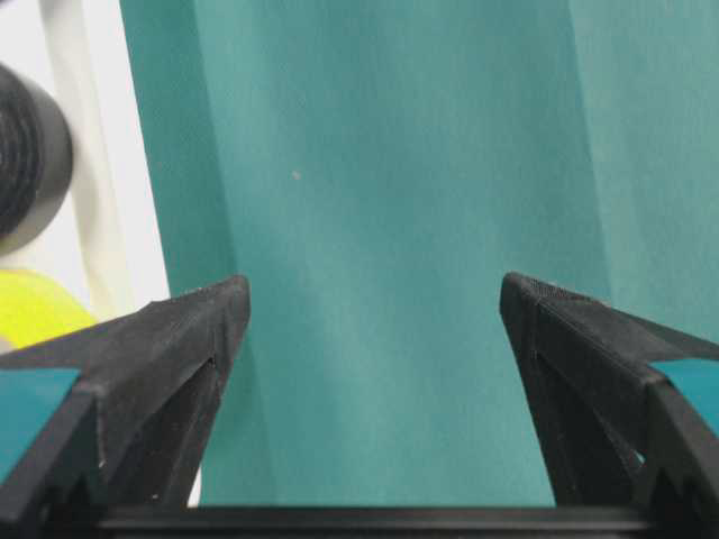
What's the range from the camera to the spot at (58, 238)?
Roughly 24.2 centimetres from the viewpoint.

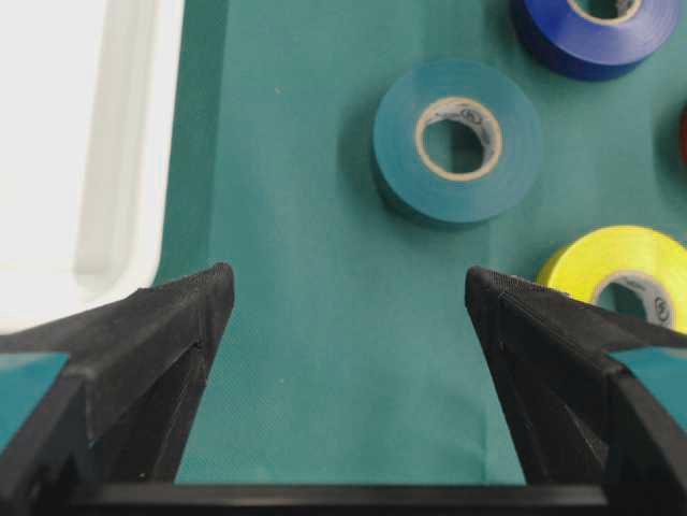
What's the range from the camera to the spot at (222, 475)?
Roughly 26.4 centimetres from the viewpoint.

